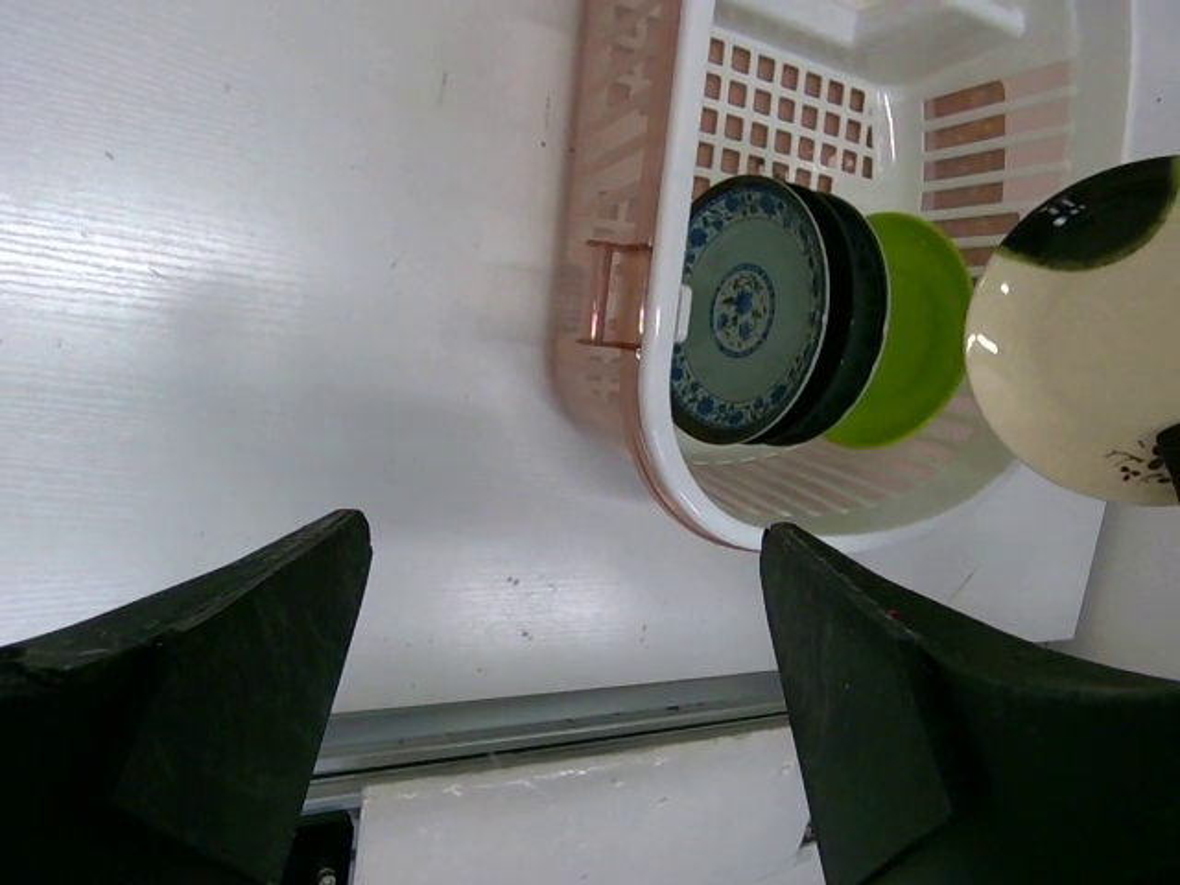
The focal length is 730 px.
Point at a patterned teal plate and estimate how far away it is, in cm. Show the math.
Location: (756, 266)
Opposite edges: (737, 440), (768, 178)
Size in pixels = √((768 − 737)² + (440 − 178)²) = 264 px
Real size ≈ 14.1 cm
Depth = focal length × real size / size in pixels = 730 × 14.1 / 264 = 39.0 cm
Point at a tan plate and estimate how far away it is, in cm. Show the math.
Location: (1075, 305)
Opposite edges: (1073, 187), (1073, 489)
Size in pixels = 489 − 187 = 302 px
Real size ≈ 14.2 cm
Depth = focal length × real size / size in pixels = 730 × 14.2 / 302 = 34.3 cm
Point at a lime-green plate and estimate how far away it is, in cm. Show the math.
Location: (915, 382)
Opposite edges: (887, 443), (930, 224)
Size in pixels = √((930 − 887)² + (443 − 224)²) = 223 px
Real size ≈ 13.3 cm
Depth = focal length × real size / size in pixels = 730 × 13.3 / 223 = 43.5 cm
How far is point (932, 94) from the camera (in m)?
0.514
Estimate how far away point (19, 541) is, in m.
0.351
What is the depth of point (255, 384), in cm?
38.7
